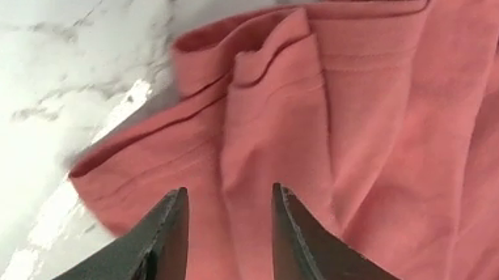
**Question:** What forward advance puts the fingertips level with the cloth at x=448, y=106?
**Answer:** 3.8 in

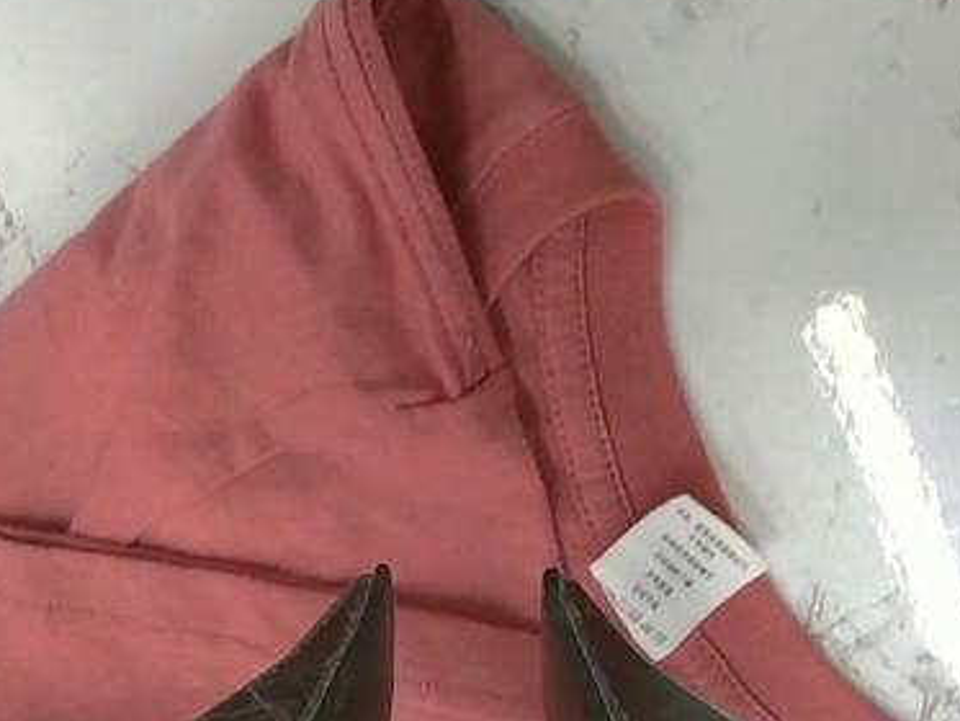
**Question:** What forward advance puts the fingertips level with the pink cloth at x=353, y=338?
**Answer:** 2.7 in

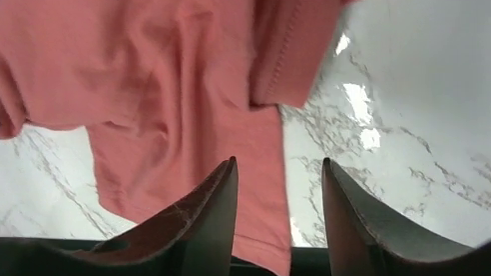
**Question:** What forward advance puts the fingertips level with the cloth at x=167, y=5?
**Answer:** 2.6 in

